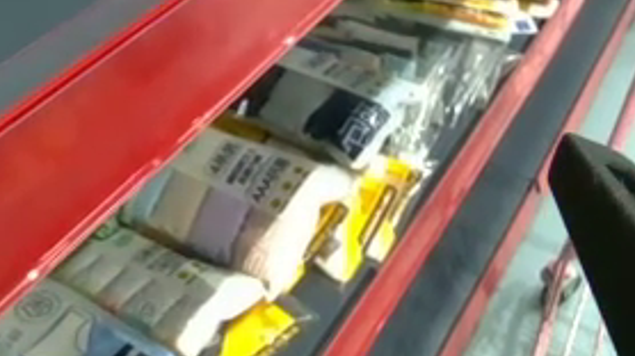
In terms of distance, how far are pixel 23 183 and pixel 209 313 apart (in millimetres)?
424

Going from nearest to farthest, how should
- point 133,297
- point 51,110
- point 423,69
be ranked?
1. point 51,110
2. point 133,297
3. point 423,69

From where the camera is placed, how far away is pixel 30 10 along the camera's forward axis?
20.1 centimetres

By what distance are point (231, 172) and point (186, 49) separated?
0.450 meters

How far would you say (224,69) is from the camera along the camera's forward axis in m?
0.241

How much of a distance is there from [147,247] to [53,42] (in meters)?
0.466

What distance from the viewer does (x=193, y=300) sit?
1.936 feet

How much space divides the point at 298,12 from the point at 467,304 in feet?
3.076

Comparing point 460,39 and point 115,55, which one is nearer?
point 115,55

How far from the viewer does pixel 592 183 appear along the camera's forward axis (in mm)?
126

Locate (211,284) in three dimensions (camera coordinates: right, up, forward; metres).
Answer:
(-0.088, -0.087, 0.605)

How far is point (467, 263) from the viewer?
46.82 inches

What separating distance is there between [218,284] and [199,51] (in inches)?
15.73

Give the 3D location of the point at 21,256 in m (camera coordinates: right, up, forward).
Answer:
(-0.074, -0.020, 0.179)

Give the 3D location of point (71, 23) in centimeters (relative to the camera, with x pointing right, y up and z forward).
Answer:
(-6.7, 4.2, 19.7)

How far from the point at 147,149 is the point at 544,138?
50.95 inches

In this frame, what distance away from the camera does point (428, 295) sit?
112.6 centimetres

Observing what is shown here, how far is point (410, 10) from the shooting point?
3.166 feet

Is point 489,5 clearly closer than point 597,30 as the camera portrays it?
Yes

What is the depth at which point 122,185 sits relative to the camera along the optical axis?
205mm

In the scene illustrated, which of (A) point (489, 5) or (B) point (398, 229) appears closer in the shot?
(B) point (398, 229)

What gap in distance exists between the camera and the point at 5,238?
175mm

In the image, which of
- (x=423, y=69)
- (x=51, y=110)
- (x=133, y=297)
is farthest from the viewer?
(x=423, y=69)
